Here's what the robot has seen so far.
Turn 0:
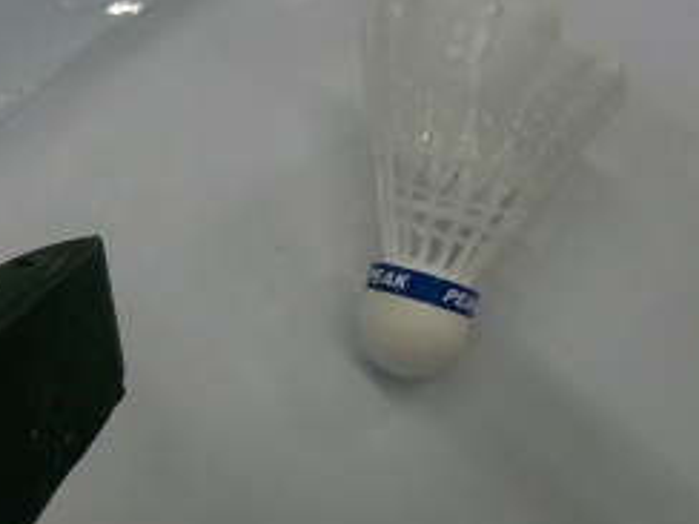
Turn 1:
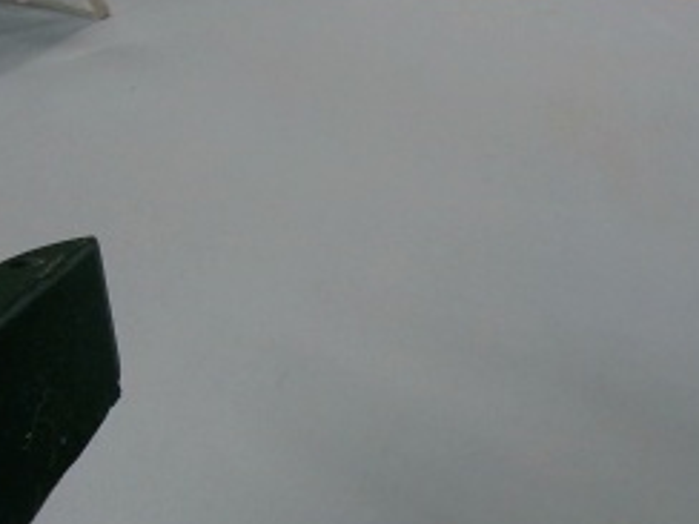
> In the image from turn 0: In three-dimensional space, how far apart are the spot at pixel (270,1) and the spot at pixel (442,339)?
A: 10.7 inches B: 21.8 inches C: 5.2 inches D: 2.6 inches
C
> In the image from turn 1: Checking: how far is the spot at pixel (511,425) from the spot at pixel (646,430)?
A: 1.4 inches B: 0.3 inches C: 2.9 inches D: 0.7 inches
A
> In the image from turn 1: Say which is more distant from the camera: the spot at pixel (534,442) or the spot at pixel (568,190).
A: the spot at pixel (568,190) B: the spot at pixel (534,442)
A
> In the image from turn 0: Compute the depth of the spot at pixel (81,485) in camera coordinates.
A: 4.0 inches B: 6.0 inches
B
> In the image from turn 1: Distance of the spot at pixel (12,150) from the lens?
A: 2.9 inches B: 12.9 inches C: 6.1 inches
B
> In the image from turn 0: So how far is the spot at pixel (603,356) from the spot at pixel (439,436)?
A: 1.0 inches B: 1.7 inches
B
